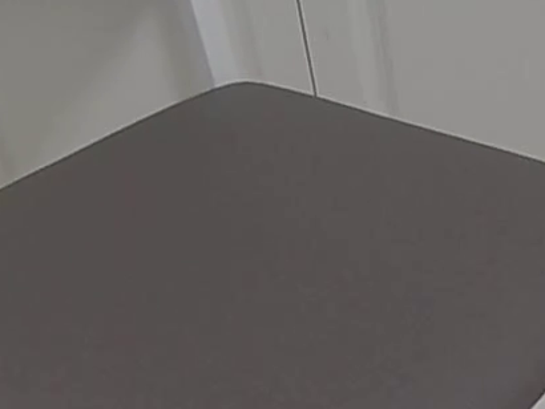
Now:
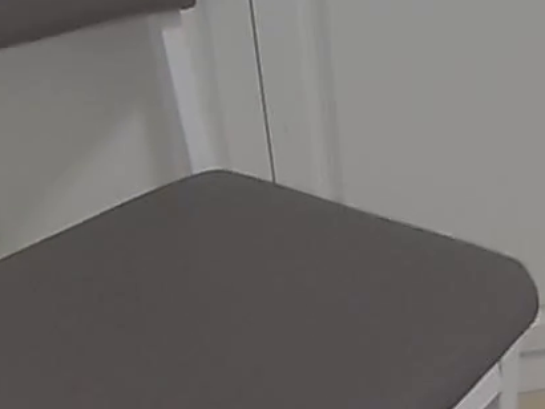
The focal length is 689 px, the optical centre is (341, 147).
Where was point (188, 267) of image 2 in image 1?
[195, 201]
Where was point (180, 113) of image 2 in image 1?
[196, 15]
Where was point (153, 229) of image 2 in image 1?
[160, 154]
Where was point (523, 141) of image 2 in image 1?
out of view
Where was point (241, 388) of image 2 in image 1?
[245, 368]
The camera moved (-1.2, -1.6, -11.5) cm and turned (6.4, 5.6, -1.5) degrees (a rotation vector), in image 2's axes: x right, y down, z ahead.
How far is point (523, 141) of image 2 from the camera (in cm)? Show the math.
Same point in image 1: out of view, so can't triangulate
Estimated depth ≈ 76.9 cm
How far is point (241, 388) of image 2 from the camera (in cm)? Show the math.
Same point in image 1: (245, 368)
Lens distortion: too large to triangulate
Estimated depth ≈ 37.2 cm
